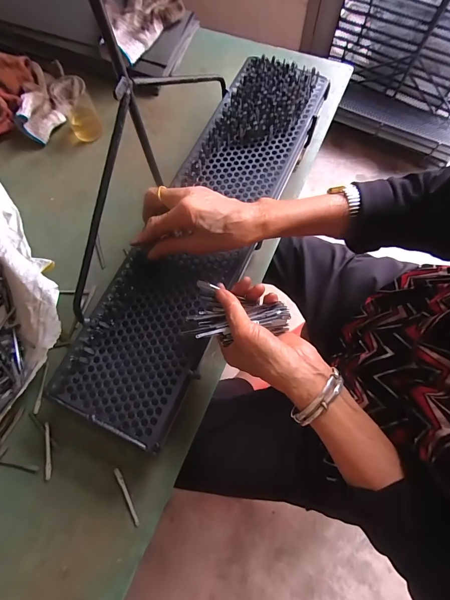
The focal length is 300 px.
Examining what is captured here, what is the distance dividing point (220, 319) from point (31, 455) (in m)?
0.306

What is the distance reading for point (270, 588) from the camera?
0.820m

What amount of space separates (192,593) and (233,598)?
0.371 feet

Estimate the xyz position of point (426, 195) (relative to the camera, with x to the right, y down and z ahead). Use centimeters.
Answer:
(21.6, -11.3, 32.5)

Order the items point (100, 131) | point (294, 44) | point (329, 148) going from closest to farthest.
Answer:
1. point (100, 131)
2. point (329, 148)
3. point (294, 44)

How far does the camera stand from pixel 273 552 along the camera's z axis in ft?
2.777

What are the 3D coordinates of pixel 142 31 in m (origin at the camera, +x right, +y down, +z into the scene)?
(-0.152, -0.495, 0.559)

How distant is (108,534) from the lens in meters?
0.359

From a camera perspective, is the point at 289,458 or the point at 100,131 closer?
the point at 289,458

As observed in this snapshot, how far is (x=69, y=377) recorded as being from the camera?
13.99 inches

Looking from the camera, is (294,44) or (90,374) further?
(294,44)

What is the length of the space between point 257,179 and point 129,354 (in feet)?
0.962

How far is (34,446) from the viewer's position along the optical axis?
391 mm

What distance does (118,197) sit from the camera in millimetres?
499

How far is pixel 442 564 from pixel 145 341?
0.331m

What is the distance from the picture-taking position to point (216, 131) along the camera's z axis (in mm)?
445

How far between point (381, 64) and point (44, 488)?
1609 millimetres

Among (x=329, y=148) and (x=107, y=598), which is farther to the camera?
(x=329, y=148)

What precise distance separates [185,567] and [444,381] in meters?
0.936

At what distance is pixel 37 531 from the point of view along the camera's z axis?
357 millimetres

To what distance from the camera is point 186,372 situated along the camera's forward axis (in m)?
0.350

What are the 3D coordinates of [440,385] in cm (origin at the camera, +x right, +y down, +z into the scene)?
(18.3, 7.3, 25.7)

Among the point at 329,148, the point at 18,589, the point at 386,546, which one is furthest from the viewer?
the point at 329,148
